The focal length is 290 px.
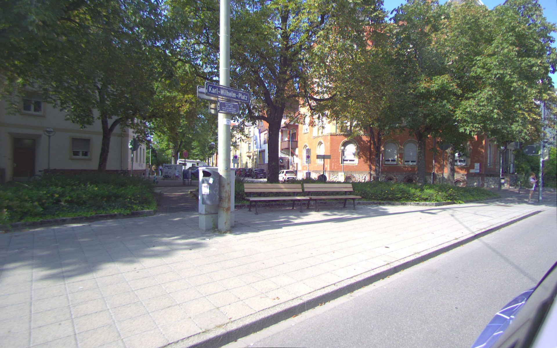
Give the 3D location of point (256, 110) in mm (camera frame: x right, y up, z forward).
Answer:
(-884, 2837, 14113)

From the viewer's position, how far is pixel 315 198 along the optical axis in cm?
936

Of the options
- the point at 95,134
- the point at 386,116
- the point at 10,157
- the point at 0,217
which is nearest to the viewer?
the point at 0,217

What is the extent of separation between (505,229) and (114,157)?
26264 mm

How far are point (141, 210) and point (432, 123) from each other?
54.0ft

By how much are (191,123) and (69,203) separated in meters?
4.81

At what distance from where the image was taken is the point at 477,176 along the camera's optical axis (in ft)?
93.4

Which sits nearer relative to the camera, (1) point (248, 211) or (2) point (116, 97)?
(1) point (248, 211)

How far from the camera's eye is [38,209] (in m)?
5.92

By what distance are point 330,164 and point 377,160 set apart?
5.09 meters

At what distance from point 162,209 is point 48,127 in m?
19.3

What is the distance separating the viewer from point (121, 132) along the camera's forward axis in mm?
24893

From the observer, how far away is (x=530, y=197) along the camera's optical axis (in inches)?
721

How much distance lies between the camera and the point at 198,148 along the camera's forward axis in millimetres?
57807

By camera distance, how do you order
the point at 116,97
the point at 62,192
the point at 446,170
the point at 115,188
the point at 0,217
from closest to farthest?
the point at 0,217 → the point at 62,192 → the point at 115,188 → the point at 116,97 → the point at 446,170

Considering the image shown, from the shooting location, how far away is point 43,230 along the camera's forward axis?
553 cm

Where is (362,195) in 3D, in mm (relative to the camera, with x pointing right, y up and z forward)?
(3542, -970, 11642)

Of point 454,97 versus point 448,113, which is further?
point 454,97

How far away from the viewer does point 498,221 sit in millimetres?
8574

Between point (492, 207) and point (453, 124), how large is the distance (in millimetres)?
5344

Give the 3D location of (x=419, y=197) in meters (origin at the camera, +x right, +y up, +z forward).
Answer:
(5.86, -1.04, 11.64)

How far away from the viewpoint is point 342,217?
26.9ft

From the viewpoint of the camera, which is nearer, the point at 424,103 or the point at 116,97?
the point at 116,97
